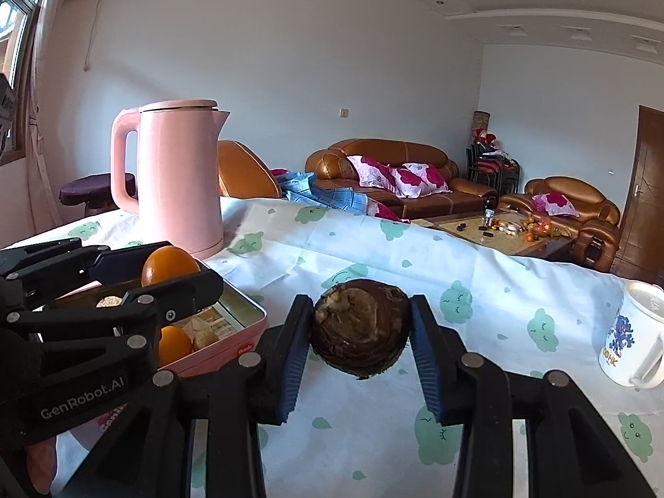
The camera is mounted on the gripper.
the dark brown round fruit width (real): 0.03 meters
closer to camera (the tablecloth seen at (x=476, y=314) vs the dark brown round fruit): The dark brown round fruit
